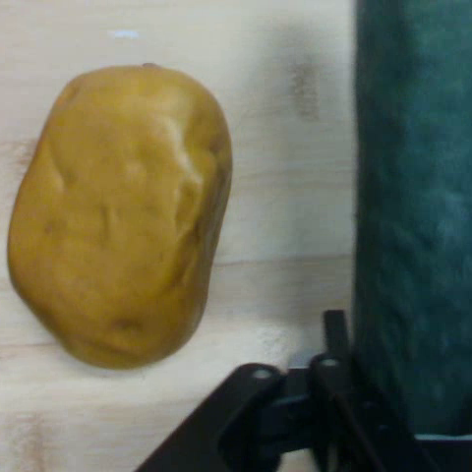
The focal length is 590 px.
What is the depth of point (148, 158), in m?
0.169
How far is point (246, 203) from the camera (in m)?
0.217
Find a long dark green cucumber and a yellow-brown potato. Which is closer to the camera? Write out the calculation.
Long dark green cucumber: pixel (431, 198), depth ≈ 12.3 cm
Yellow-brown potato: pixel (123, 211), depth ≈ 16.8 cm
Compare the depths: 12.3 < 16.8
Answer: long dark green cucumber
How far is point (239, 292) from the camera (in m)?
0.217
